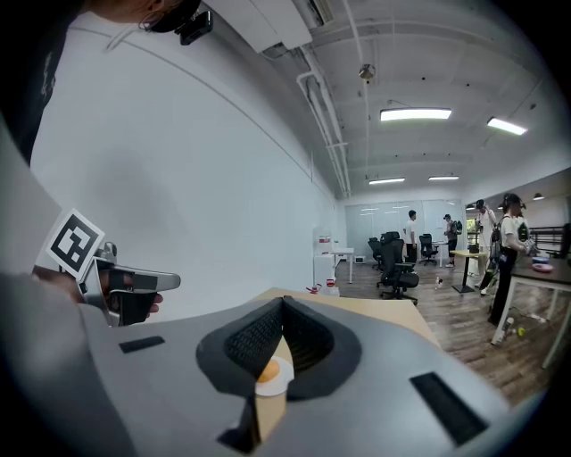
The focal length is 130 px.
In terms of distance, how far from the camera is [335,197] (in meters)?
4.42

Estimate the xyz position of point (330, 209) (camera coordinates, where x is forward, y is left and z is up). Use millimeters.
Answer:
(3405, -1165, 530)

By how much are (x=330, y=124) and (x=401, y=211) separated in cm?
363.1

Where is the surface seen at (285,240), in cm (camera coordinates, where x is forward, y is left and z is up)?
(127.3, 0.1, -10.5)

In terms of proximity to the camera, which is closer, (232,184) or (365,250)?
(232,184)

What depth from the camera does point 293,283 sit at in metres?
1.39

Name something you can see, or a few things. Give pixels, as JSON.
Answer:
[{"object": "food", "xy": [266, 369]}]

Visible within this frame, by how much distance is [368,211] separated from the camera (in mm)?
3992

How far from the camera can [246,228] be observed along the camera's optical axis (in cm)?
83.2

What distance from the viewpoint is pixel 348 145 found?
9.930ft

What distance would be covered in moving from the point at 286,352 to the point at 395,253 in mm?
2502

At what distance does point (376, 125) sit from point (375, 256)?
11.029 ft

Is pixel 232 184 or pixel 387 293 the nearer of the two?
pixel 232 184

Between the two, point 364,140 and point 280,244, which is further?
point 364,140

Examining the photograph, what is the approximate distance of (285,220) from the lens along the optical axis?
127.8 cm

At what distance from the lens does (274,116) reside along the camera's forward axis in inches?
45.68

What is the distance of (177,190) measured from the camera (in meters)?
0.46

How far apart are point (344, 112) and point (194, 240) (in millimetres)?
3129
